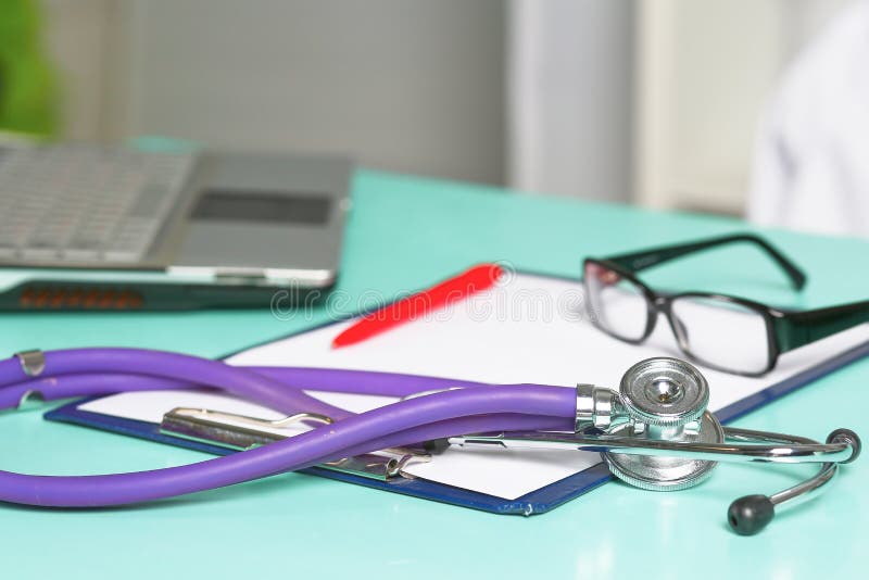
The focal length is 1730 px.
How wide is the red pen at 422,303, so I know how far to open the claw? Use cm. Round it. The red pen at 422,303: about 1 cm.
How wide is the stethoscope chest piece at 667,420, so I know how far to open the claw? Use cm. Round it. The stethoscope chest piece at 667,420: about 5 cm.
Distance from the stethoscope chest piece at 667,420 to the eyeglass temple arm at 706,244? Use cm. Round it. approx 32 cm
